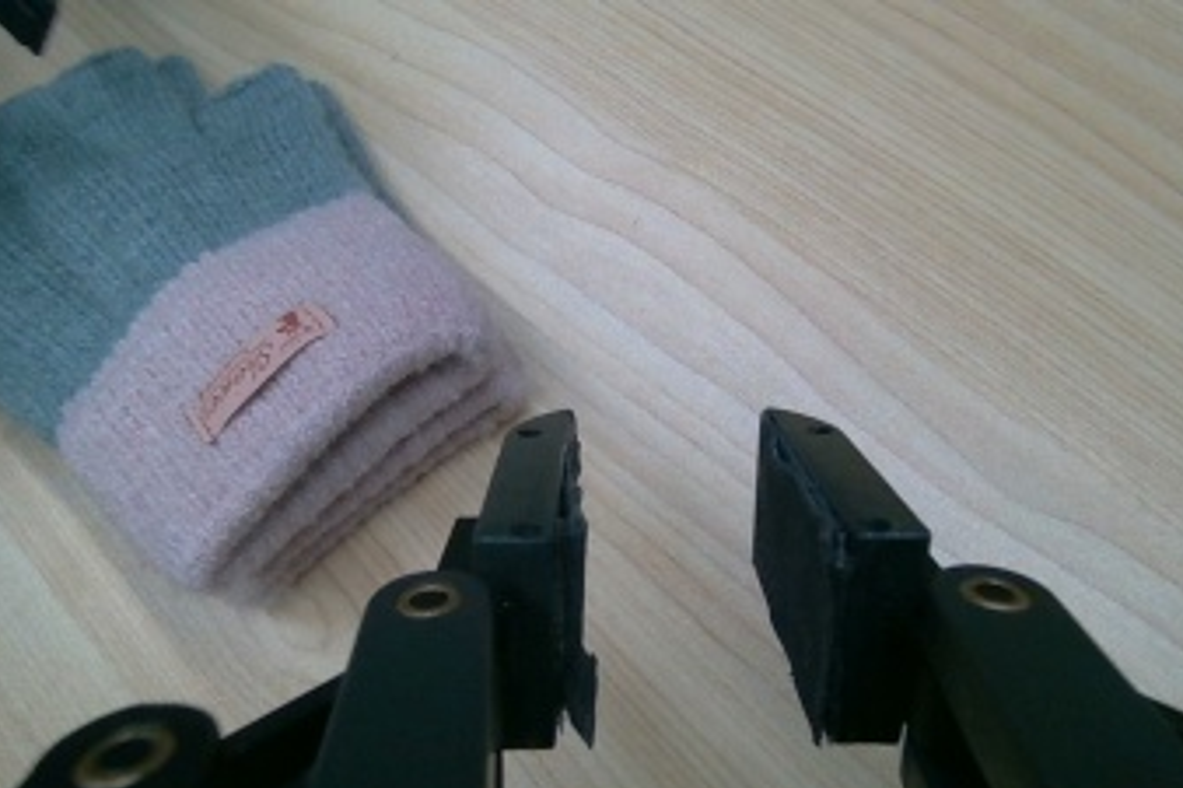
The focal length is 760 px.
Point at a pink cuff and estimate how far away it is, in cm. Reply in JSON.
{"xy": [236, 506], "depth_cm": 13.3}
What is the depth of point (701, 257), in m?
0.19
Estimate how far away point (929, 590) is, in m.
0.07
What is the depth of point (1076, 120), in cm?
20.5
